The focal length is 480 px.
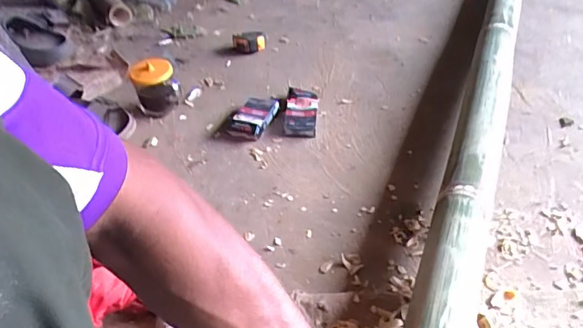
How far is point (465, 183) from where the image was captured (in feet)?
2.027

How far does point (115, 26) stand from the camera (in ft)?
3.610

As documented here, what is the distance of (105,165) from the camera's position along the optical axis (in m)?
0.255

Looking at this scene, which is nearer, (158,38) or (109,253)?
(109,253)

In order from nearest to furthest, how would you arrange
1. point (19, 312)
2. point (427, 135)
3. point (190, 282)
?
point (19, 312), point (190, 282), point (427, 135)

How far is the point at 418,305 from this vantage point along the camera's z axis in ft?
1.659

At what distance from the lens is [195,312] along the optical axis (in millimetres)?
304

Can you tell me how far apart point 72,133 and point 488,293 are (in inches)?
20.91

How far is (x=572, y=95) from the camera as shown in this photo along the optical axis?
0.906 meters

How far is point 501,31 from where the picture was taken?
2.974ft

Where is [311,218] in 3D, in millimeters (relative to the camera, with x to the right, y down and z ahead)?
(30, 80, 717)

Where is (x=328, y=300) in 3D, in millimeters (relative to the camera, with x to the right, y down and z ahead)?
(47, 170, 603)

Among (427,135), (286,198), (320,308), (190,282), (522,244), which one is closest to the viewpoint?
(190,282)

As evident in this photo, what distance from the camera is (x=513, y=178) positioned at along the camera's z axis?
758mm

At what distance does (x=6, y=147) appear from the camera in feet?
0.524

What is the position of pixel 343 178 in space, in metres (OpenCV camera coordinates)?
(0.084, 0.023, 0.779)

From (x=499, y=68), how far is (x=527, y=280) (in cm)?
37.6

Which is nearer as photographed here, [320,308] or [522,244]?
[320,308]

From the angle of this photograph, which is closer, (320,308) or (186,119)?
(320,308)

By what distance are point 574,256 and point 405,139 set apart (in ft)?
1.032

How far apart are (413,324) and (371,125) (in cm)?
43.5

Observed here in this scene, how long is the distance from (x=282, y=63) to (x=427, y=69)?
0.968 feet

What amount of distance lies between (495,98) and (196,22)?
696 millimetres
